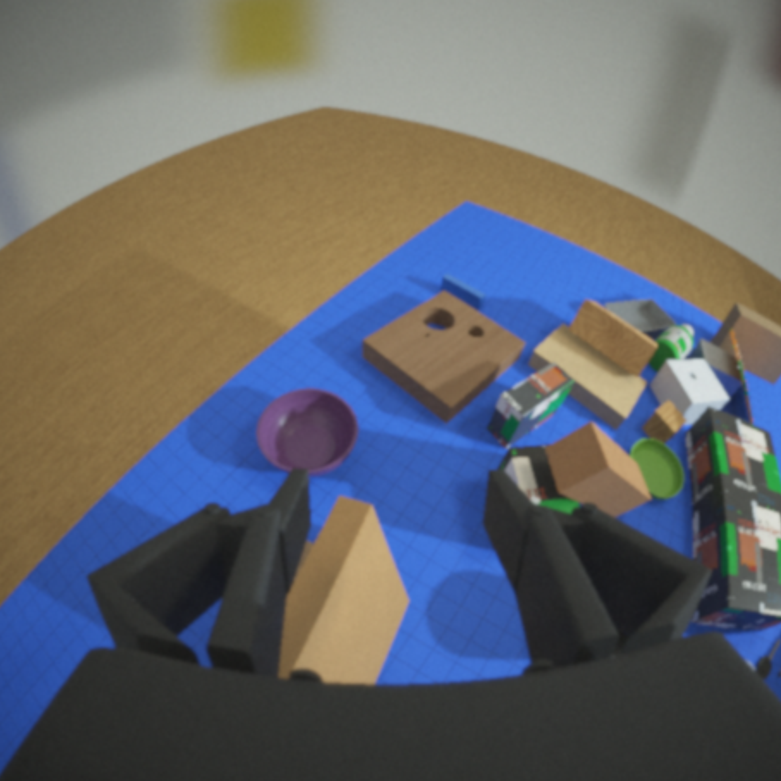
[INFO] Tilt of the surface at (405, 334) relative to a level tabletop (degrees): 0°
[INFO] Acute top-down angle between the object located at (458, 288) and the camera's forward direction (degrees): 53°
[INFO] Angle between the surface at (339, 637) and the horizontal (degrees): 77°
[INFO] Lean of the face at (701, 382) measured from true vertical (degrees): 88°
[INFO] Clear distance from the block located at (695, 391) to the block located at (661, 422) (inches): 0.6 in
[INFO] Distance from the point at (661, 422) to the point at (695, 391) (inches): 3.1 in
